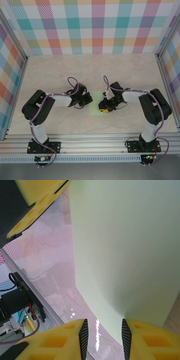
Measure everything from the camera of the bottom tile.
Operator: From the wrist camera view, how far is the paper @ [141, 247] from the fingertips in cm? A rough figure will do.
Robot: 5
